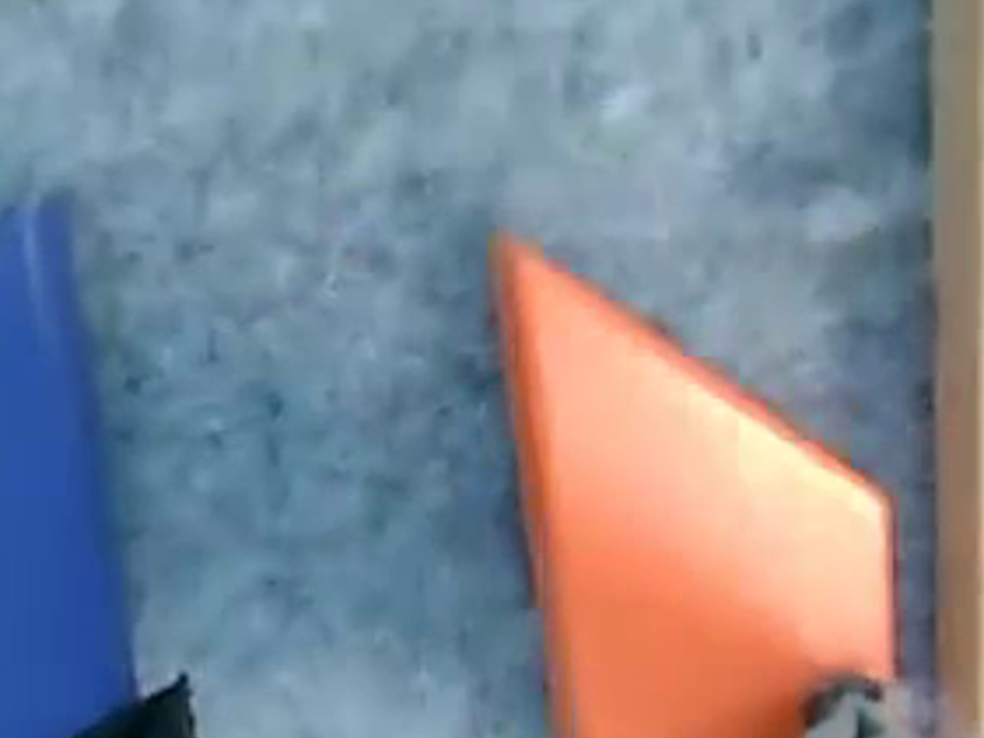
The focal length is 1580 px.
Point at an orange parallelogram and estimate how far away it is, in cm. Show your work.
Pixel: (705, 550)
Edge pixels: (542, 596), (889, 550)
Size in pixels = √((889 - 542)² + (596 - 550)²) = 350 px
Actual size ≈ 2.4 cm
Depth = focal length · actual size / size in pixels = 1580 · 2.4 / 350 = 10.8 cm
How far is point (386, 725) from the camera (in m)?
0.124
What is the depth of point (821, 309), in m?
0.108
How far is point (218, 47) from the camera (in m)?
0.100
